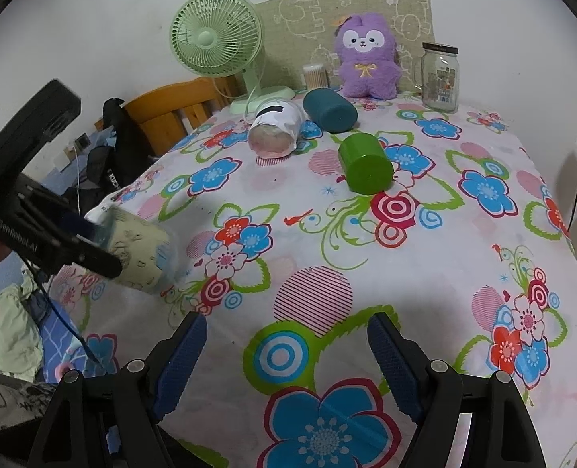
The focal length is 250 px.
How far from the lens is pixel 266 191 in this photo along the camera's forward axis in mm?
284

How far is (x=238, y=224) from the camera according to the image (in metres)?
0.255

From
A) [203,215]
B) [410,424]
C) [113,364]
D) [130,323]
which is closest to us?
[410,424]

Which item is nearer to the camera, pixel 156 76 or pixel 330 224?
pixel 330 224

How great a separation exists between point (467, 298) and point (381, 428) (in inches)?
4.37

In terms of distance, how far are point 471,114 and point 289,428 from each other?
579 mm

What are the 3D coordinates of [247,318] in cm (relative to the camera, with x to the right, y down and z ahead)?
(-3.1, 6.3, 17.8)

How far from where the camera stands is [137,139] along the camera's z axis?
2.820ft

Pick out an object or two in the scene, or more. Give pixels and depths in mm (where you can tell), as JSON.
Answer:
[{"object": "green fan", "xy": [218, 42]}, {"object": "wooden chair", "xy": [168, 116], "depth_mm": 798}]

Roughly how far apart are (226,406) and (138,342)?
0.106 m

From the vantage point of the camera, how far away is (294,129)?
1.016ft

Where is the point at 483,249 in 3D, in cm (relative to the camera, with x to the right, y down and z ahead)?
(17.2, 1.0, 16.7)

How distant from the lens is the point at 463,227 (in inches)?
7.40

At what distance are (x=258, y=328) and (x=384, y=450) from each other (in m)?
0.123

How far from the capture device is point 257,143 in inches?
12.30

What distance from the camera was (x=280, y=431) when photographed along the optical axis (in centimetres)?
11.6

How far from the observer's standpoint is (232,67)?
1.448ft

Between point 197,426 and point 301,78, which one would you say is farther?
point 301,78
